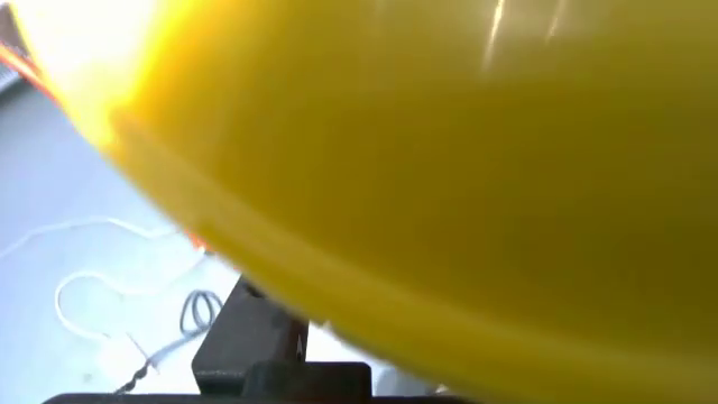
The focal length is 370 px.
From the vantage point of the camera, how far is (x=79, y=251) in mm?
1263

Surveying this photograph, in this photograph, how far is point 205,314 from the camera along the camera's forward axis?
1.178m

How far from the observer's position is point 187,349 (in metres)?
1.146
